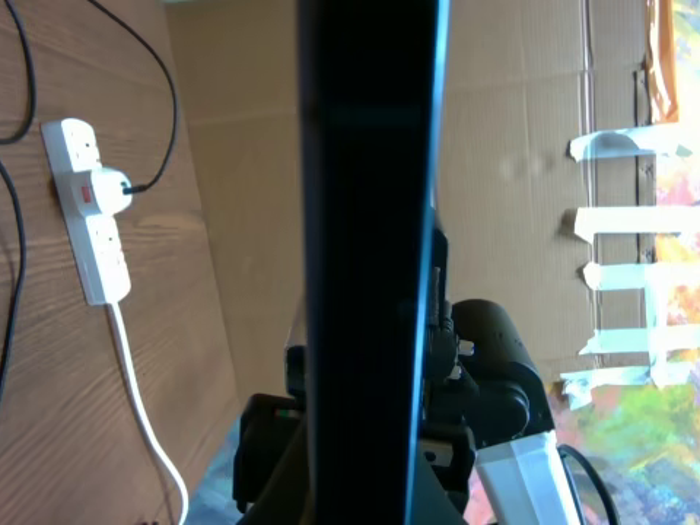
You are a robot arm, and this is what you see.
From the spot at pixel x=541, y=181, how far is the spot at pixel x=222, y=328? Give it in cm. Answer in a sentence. The segment joining the spot at pixel x=541, y=181 and the spot at pixel x=222, y=328 has a length of 68.3 cm.
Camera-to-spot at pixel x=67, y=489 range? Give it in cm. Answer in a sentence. The range from the camera to the spot at pixel x=67, y=489 is 47.4 cm.
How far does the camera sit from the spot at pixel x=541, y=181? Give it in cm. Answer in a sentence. Along the camera's viewing axis, the spot at pixel x=541, y=181 is 89.1 cm out.
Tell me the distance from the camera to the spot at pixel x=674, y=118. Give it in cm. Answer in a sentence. Looking through the camera, the spot at pixel x=674, y=118 is about 85.6 cm away.
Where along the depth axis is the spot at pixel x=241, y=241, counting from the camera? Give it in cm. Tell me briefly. The spot at pixel x=241, y=241 sits 93.5 cm from the camera.
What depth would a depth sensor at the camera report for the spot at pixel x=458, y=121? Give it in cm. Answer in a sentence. Seen from the camera, the spot at pixel x=458, y=121 lies at a depth of 87.8 cm.
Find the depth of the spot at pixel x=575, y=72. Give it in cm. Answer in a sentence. The distance between the camera and the spot at pixel x=575, y=72 comes out to 85.2 cm.
